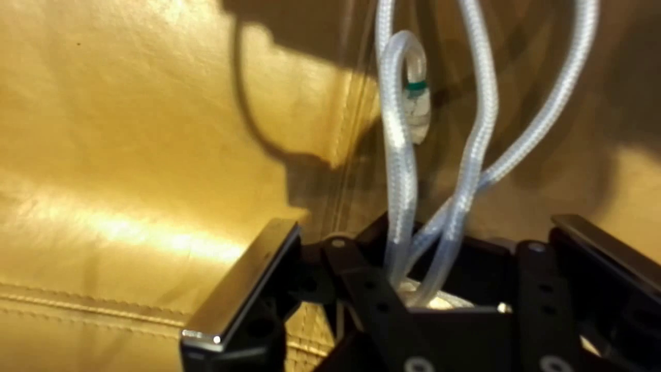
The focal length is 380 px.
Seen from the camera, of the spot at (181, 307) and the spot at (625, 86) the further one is the spot at (181, 307).
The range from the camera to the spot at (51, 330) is twenty centimetres.
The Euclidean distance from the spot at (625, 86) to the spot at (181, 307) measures twenty-four centimetres.
